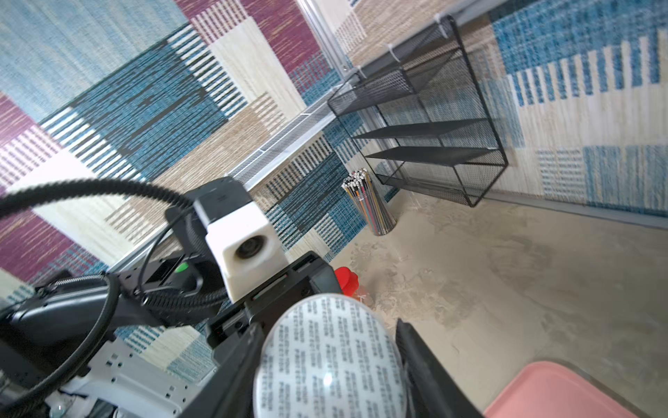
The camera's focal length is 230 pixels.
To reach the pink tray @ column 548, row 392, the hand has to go right.
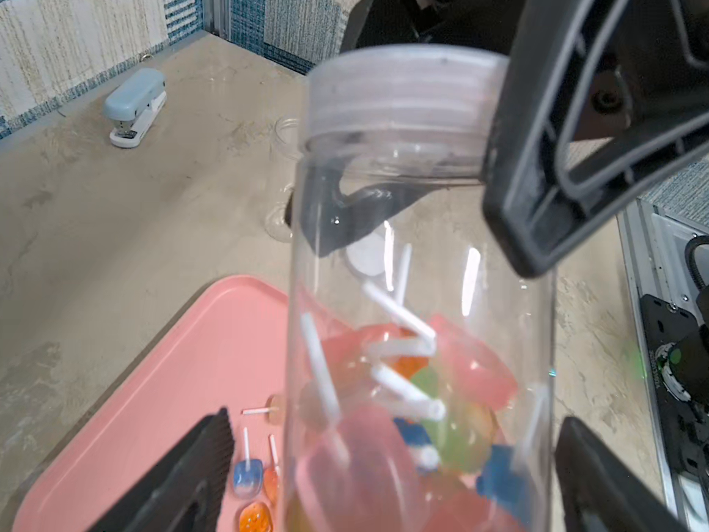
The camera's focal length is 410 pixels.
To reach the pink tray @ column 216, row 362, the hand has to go left.
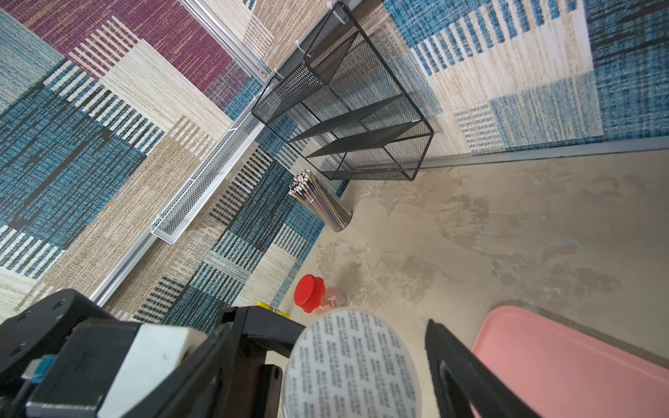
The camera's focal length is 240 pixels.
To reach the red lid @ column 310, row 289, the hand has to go left.
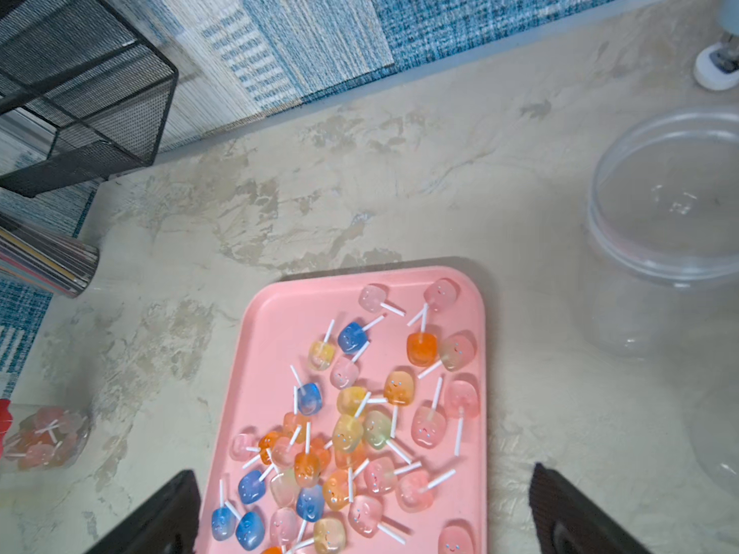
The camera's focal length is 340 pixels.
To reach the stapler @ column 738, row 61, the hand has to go right.
